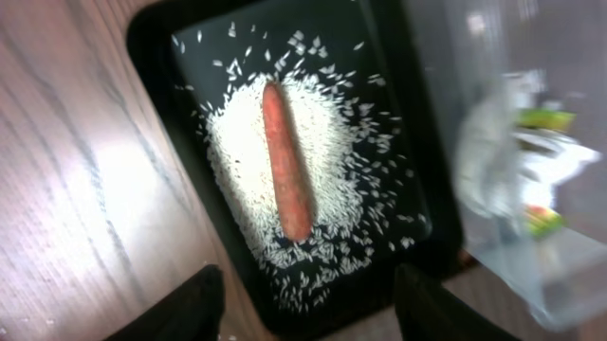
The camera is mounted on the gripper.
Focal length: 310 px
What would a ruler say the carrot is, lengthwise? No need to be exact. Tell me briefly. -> My estimate is 13 cm.
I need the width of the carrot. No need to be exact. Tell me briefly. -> It measures about 2 cm.
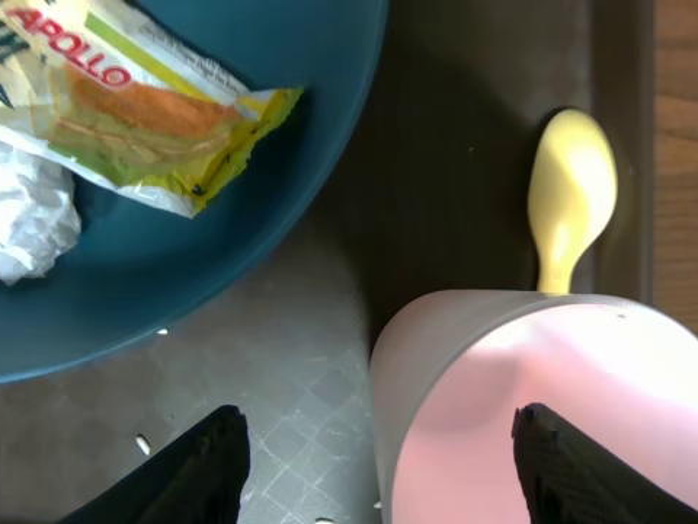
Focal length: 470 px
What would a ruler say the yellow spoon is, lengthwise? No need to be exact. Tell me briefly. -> My estimate is 6 cm.
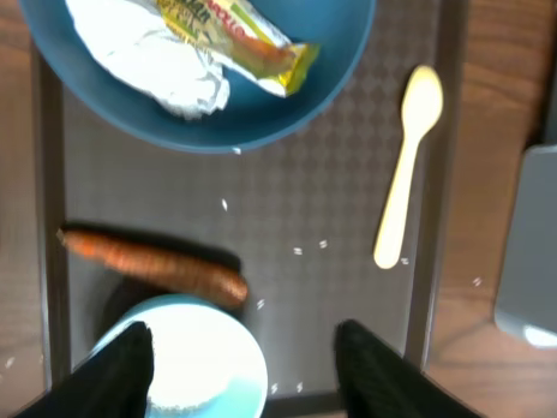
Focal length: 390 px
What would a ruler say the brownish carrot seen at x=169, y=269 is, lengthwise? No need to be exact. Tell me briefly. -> My estimate is 13 cm.
